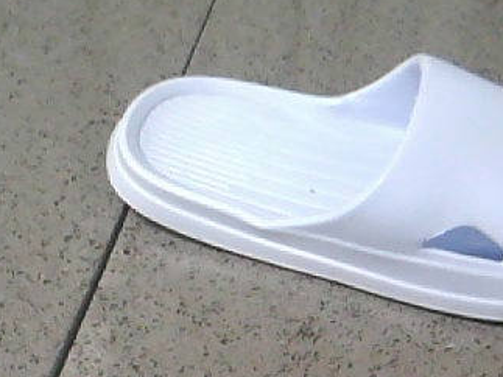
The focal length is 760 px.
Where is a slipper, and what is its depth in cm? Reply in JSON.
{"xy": [435, 189], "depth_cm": 28.3}
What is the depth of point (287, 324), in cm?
29.6
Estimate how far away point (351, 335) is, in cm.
29.4
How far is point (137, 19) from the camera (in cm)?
43.8
